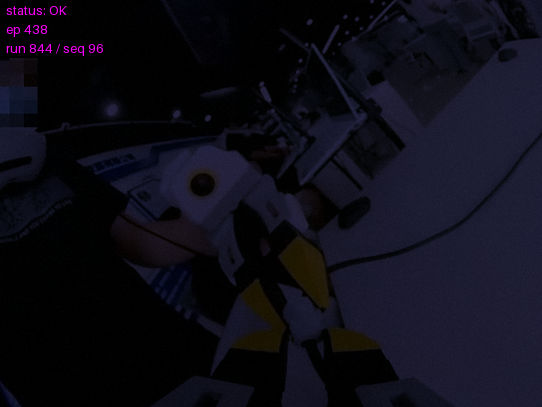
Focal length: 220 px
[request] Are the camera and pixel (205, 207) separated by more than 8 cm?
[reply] Yes.
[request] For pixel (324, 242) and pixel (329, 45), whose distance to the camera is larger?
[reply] Pixel (329, 45).
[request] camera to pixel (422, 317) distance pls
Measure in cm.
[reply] 19.9 cm.
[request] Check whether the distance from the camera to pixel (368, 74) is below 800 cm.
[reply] Yes.
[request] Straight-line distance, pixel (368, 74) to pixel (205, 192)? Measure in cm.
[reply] 568.5 cm.
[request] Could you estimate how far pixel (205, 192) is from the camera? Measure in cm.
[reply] 18.3 cm.
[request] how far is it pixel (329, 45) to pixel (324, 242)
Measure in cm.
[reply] 539.6 cm.
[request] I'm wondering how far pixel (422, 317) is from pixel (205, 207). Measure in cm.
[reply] 27.9 cm.
